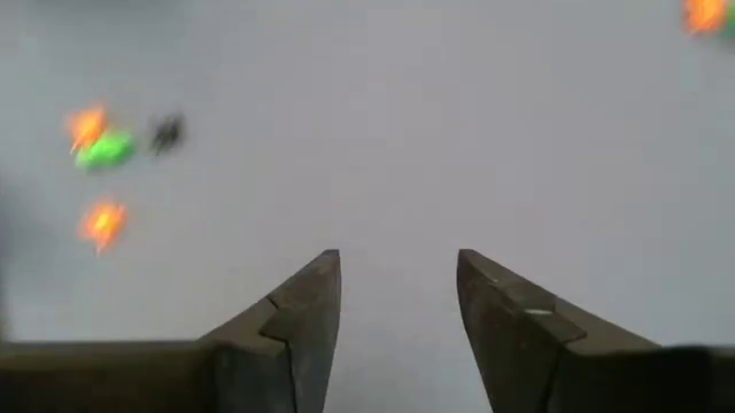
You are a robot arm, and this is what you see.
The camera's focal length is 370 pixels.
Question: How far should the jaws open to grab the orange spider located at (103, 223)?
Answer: Looks like 3.2cm.

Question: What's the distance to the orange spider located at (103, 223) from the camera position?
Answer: I'd estimate 27.0cm.

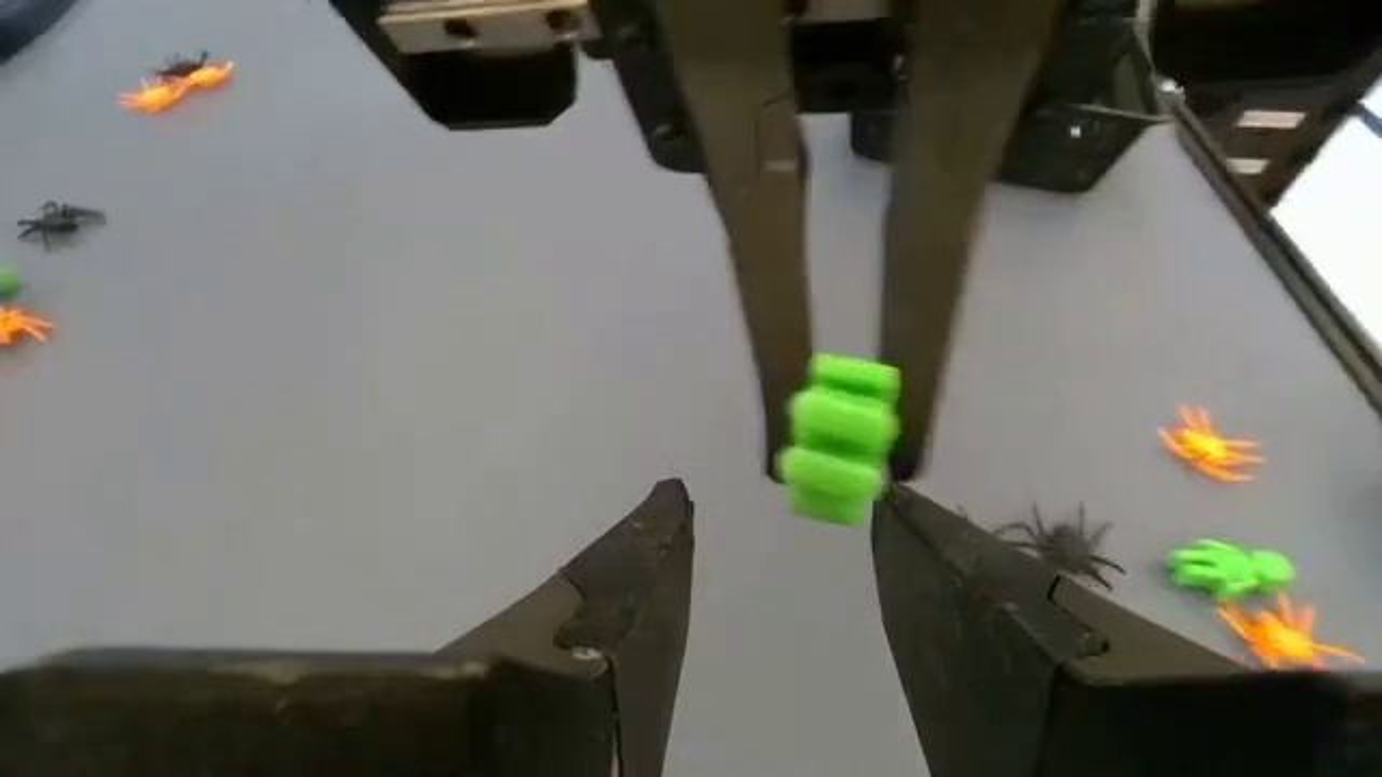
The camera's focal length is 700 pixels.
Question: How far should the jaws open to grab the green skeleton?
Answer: Looks like 1.8cm.

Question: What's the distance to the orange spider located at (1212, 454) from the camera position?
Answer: I'd estimate 26.1cm.

